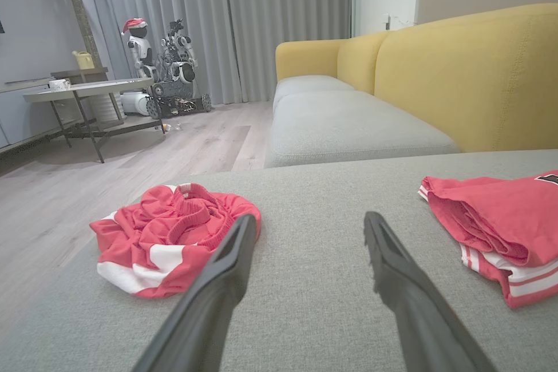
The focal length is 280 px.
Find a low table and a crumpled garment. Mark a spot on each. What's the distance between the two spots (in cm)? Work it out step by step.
Low table: pixel (84, 87), depth ≈ 168.4 cm
Crumpled garment: pixel (171, 236), depth ≈ 31.7 cm
Difference across the image ≈ 142.7 cm
Depth difference = 168.4 − 31.7 = 136.7 cm
Distance = √(difference across the image² + depth difference²) = √(142.7² + 136.7²) = 197.6 cm
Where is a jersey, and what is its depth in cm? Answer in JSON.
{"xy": [531, 218], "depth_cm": 28.7}
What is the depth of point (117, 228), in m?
0.36
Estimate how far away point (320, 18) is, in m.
3.39
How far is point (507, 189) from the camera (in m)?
0.34
